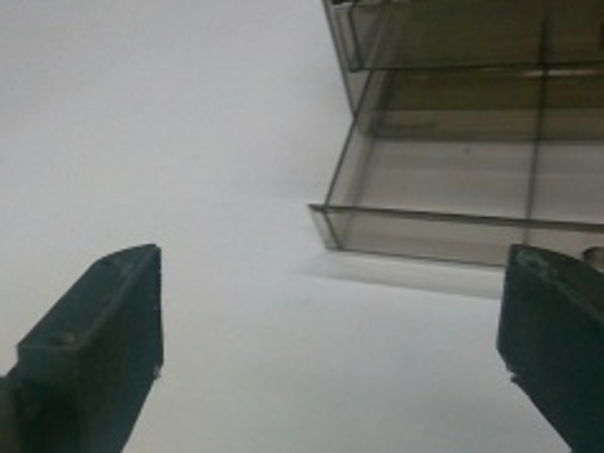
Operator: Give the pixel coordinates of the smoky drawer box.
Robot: 564,109
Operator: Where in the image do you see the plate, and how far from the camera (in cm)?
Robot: I'd need a view that shows the plate, and this one doesn't.
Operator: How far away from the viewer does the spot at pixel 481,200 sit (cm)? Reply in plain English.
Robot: Somewhere near 23.0 cm.
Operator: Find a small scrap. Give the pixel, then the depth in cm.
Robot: This photo doesn't show any small scrap.
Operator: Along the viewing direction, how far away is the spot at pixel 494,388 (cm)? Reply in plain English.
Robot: About 18.1 cm from the camera.
